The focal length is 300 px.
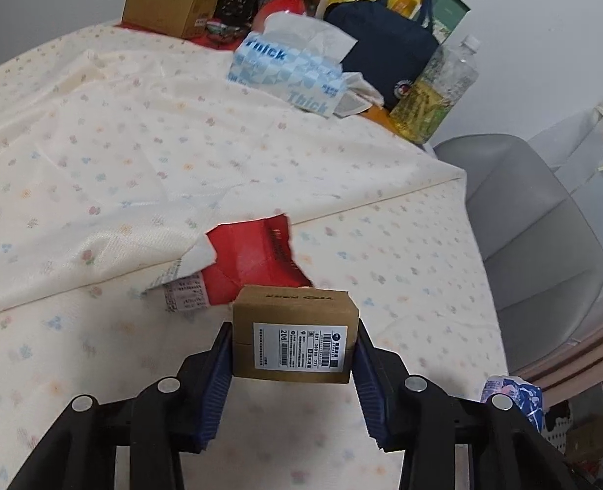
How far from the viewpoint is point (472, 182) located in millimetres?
560

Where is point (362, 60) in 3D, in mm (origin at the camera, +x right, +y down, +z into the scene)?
(117, -344, 479)

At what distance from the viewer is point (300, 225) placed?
0.750ft

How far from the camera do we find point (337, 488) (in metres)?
0.122

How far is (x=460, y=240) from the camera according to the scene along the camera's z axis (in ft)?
1.155

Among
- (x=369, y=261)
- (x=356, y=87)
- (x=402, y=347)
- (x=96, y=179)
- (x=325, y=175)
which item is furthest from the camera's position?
(x=356, y=87)

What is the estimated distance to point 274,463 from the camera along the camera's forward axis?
120 mm

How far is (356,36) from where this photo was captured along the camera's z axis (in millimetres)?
451

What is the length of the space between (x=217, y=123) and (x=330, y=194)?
0.397 feet

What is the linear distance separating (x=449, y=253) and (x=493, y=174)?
0.371 metres

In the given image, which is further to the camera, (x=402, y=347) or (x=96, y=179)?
(x=402, y=347)

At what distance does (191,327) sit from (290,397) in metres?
0.065

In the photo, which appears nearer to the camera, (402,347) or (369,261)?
(402,347)

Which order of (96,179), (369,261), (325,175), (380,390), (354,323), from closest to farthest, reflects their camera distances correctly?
(380,390)
(354,323)
(96,179)
(369,261)
(325,175)

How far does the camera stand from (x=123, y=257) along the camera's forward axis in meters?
0.139

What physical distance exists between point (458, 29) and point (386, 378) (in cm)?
99.0

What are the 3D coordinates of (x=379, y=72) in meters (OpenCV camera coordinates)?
(0.148, -0.325, 0.491)

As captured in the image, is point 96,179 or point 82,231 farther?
point 96,179

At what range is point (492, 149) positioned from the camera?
0.535 meters

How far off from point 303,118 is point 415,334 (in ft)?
0.823

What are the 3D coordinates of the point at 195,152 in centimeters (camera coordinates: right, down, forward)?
(-8.5, -7.5, 22.4)

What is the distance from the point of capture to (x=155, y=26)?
0.364m

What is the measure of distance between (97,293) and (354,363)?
13.0 centimetres
